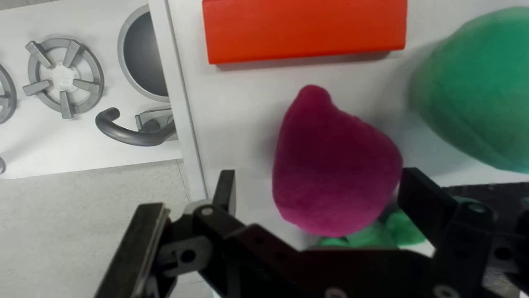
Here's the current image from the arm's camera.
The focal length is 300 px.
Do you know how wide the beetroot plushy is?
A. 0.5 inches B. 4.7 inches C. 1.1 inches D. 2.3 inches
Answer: D
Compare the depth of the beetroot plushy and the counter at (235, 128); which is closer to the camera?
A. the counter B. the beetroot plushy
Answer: B
